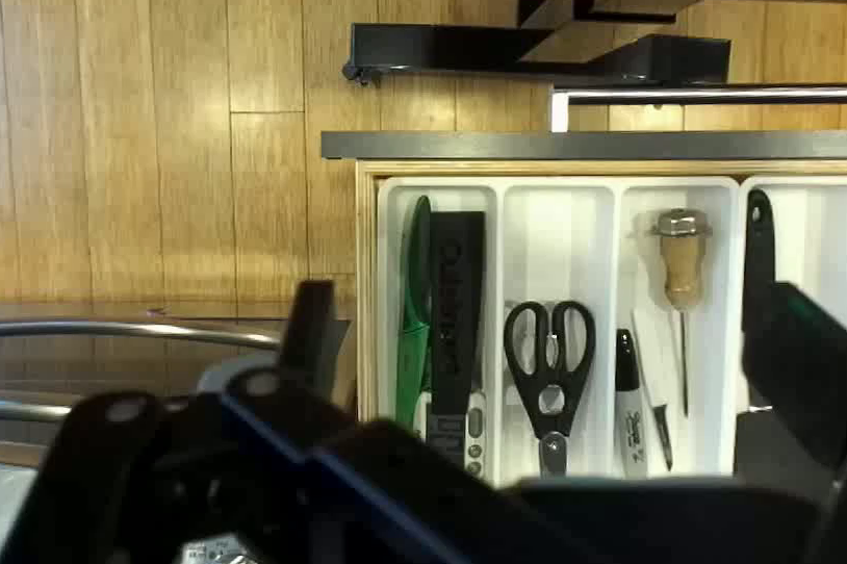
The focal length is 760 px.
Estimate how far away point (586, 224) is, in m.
0.651
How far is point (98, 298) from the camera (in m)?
1.503
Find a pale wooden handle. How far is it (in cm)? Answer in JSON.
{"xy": [682, 249], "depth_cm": 63.8}
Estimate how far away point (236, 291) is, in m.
1.489
